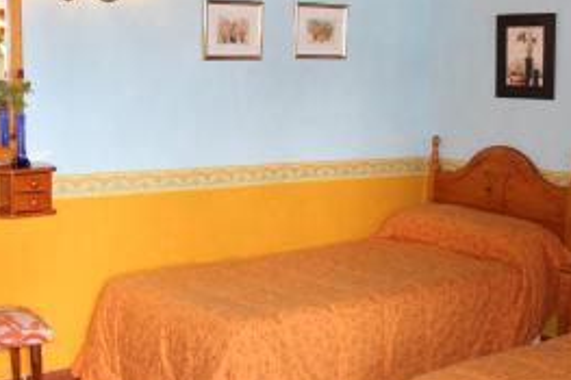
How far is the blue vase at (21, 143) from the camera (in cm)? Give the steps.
Edges: (17, 111), (22, 168)
True size ≈ 28.1 cm
Apparent size = √((22 − 17)² + (168 − 111)²) = 57 px
Focal length ≈ 930 px
Distance = focal length × true size / apparent size = 930 × 28.1 / 57 = 458.5 cm
